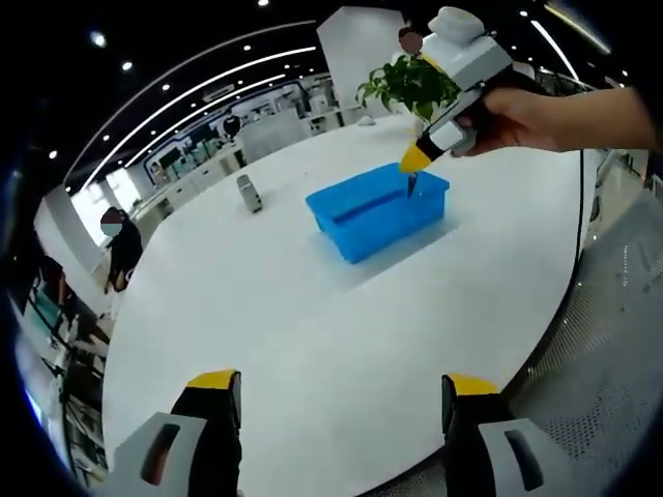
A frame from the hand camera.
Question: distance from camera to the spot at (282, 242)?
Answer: 13.2 inches

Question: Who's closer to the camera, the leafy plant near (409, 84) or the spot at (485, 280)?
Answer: the spot at (485, 280)

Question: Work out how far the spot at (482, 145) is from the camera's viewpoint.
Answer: 6.7 inches

